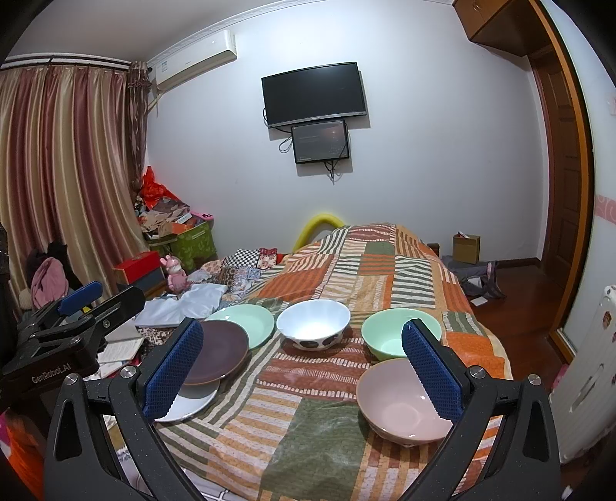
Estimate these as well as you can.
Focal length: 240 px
- How far into the scene is the surface at (195, 194), counting from the camera? Use m.
- 1.99 m
- Which one is more distant from the lens: the bed at pixel (308, 443) or the surface at (170, 105)?
- the surface at (170, 105)
- Quick one: depth of the surface at (375, 315)? Use m.
- 0.44 m
- Which one is deeper in the image, the surface at (437, 253) or the surface at (295, 62)?
- the surface at (295, 62)
- Find the distance between the surface at (290, 68) and the camera. Use m.
- 1.42 m
